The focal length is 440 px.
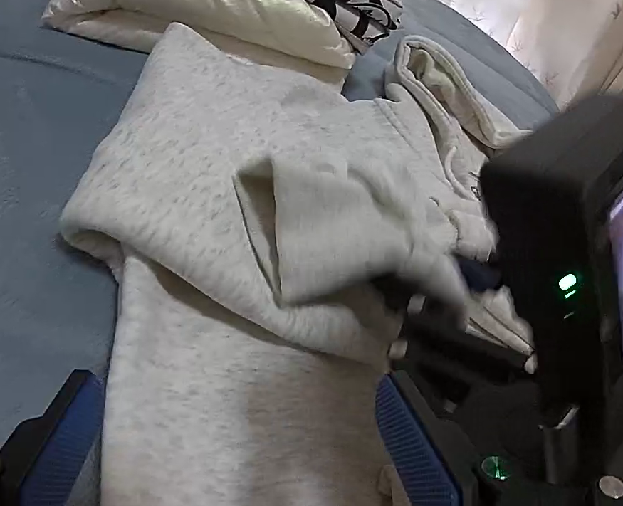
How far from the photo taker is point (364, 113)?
1.274 ft

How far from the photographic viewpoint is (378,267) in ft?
0.647

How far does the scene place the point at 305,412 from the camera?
0.189 metres

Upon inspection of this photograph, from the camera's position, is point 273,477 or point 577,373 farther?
point 273,477

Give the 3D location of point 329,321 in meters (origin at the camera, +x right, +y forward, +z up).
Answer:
(0.009, 0.203, -0.032)

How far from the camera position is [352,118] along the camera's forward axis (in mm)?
375

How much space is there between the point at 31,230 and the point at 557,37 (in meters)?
1.506

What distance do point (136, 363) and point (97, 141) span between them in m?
0.160

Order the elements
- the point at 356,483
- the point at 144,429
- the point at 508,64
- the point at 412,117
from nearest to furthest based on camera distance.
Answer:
the point at 144,429
the point at 356,483
the point at 412,117
the point at 508,64

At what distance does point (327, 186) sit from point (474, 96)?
1.231 feet

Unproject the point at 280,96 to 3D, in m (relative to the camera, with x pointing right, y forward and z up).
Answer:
(-0.022, 0.336, 0.126)

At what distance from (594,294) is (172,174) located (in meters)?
0.184

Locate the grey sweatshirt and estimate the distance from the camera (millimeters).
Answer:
(237, 423), 170 millimeters

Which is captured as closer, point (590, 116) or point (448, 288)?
point (590, 116)

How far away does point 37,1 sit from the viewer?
0.314 m

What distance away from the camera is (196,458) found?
0.147m

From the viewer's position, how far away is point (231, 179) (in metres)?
0.219

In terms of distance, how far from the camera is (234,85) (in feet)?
0.967
